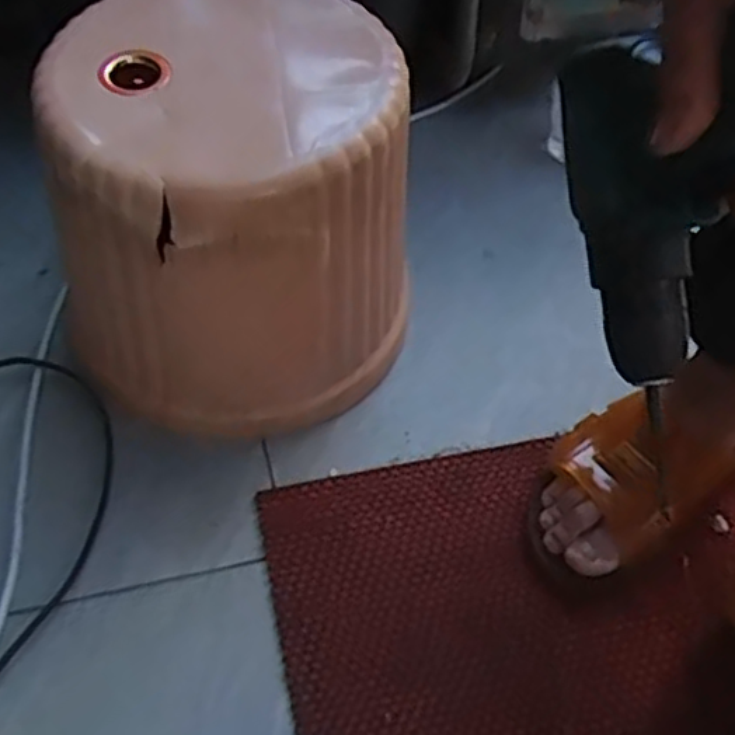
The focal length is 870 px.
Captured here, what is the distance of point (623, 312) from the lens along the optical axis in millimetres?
411

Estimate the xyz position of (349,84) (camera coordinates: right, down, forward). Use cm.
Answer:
(-1.2, -18.8, 57.2)

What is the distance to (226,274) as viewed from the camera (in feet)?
1.819

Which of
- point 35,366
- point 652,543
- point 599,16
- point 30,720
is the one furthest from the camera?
point 599,16

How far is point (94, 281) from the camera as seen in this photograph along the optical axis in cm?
59.3

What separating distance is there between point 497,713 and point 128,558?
271 mm

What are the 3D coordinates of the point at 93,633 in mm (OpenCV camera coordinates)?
(-186, 180, 591)

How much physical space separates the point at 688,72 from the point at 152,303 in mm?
369

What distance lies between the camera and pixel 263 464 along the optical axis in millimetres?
674

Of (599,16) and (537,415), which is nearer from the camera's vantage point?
(537,415)

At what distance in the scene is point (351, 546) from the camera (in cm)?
63.6

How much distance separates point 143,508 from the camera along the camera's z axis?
64.2 centimetres

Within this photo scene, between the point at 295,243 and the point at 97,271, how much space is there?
13.9 centimetres

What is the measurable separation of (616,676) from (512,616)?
0.247 ft

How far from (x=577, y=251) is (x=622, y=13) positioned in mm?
261

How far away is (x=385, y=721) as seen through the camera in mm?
571

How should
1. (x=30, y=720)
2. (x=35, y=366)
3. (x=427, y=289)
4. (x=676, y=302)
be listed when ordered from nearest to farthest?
(x=676, y=302) < (x=30, y=720) < (x=35, y=366) < (x=427, y=289)

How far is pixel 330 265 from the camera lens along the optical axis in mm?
583

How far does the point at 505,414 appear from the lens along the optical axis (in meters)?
0.713

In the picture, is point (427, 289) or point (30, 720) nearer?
point (30, 720)

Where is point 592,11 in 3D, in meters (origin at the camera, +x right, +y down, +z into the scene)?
(0.230, -0.364, 0.887)

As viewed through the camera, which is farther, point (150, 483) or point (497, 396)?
point (497, 396)
